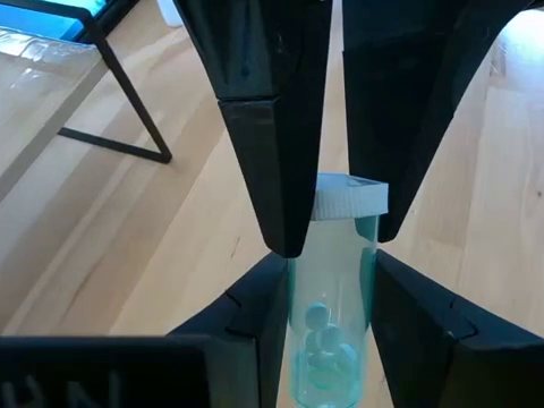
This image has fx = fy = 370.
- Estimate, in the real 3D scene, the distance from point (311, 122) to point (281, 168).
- They're about 1 cm apart.
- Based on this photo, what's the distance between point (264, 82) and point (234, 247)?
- The distance is about 31 cm.
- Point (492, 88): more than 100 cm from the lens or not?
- No.
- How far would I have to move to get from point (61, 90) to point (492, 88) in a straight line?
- Just about 46 cm.
